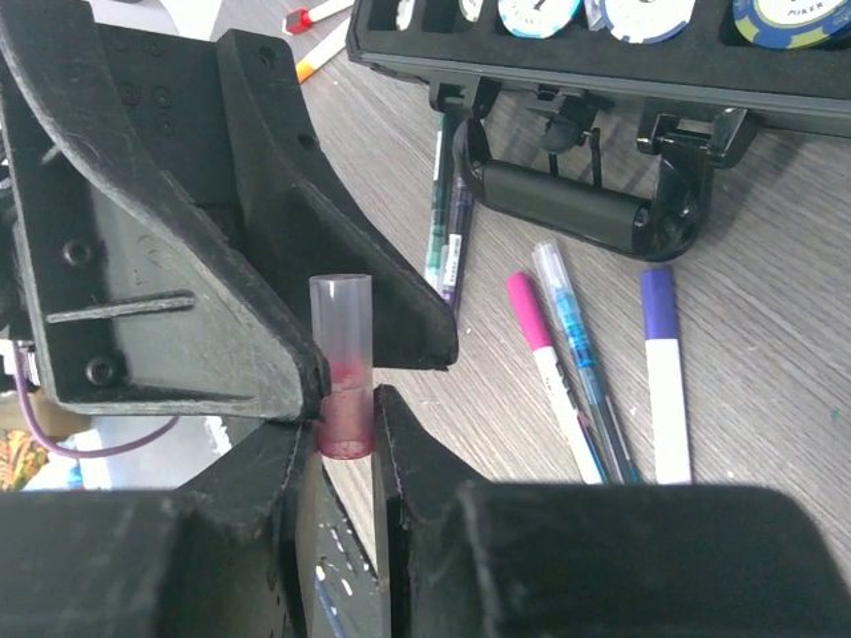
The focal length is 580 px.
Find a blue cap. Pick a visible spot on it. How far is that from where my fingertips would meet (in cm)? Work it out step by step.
Where the fingertips would meet: pixel (347, 396), depth ~ 14.9 cm
Blue cap: pixel (657, 282), depth ~ 24.4 cm
Forward = object depth - fingertip depth = 24.4 - 14.9 = 9.5 cm
Right of the fingertips ~ 13.1 cm
Down from the fingertips ~ -3.7 cm
Straight-line distance = sqrt(forward**2 + right**2 + down**2) = sqrt(9.5**2 + 13.1**2 + (-3.7)**2) = 16.6 cm
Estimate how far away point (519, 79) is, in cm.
25.1
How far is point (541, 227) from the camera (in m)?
0.300
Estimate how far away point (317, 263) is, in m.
0.149
